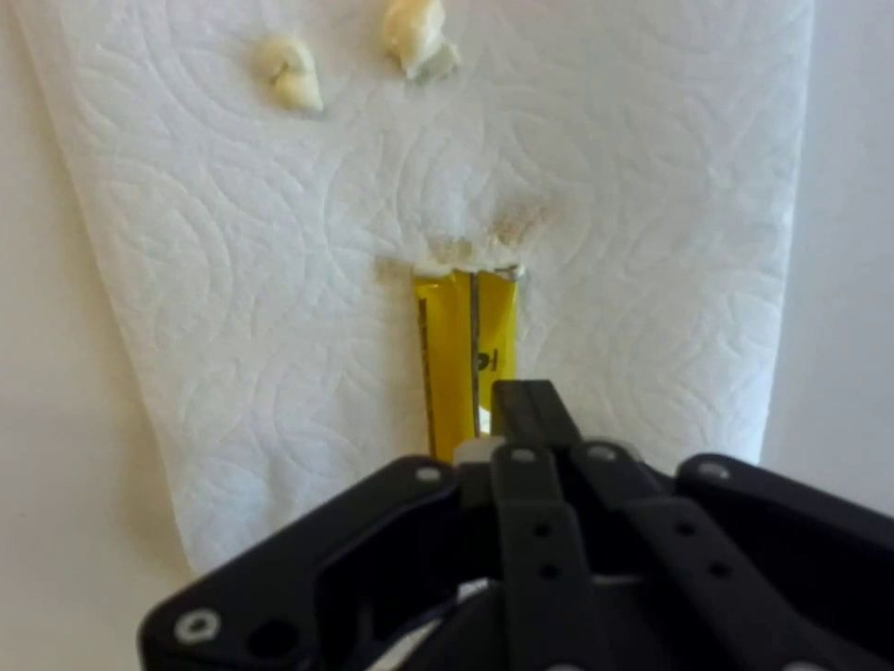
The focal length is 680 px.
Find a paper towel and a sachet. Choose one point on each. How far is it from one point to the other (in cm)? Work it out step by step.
Paper towel: at (250, 280), depth ~ 18.3 cm
Sachet: at (451, 363), depth ~ 18.9 cm
Offset across the image ~ 5.8 cm
Depth offset = 18.9 - 18.3 = 0.6 cm
Total distance = sqrt(offset across the image**2 + depth offset**2) = sqrt(5.8**2 + 0.6**2) = 5.8 cm
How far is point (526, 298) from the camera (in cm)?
18.6
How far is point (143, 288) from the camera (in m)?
0.183
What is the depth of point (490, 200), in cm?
17.6
